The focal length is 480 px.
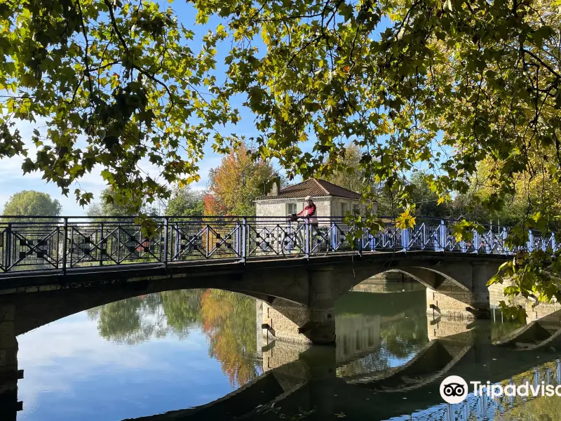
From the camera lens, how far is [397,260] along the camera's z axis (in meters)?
16.3

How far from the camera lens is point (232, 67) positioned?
266 inches

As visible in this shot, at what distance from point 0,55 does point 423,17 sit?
13.7ft

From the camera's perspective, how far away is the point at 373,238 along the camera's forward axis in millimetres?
14726

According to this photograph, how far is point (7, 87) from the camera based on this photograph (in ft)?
21.9

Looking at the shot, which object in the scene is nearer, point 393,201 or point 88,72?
point 88,72

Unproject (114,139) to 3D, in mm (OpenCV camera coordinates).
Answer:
(-1310, -556, 3770)

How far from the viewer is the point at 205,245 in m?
11.7

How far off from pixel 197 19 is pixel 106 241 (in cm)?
451

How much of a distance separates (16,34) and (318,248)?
1002cm

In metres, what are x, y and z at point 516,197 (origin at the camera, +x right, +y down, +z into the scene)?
(12.69, -0.70, 25.60)

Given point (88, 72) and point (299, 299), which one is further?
point (299, 299)

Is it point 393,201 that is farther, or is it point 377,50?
point 393,201

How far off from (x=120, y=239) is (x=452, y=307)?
1558cm

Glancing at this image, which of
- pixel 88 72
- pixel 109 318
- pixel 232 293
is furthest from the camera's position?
pixel 232 293

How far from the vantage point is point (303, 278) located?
1365 centimetres

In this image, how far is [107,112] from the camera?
3.62 metres

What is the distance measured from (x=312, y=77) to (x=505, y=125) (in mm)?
2459

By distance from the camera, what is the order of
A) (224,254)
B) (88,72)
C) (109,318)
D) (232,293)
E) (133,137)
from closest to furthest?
(88,72) < (133,137) < (224,254) < (109,318) < (232,293)

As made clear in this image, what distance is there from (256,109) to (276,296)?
839cm

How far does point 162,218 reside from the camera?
10617 millimetres

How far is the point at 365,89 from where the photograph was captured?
7.79m

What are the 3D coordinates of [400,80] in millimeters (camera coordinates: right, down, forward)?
(1299, -1404, 5145)
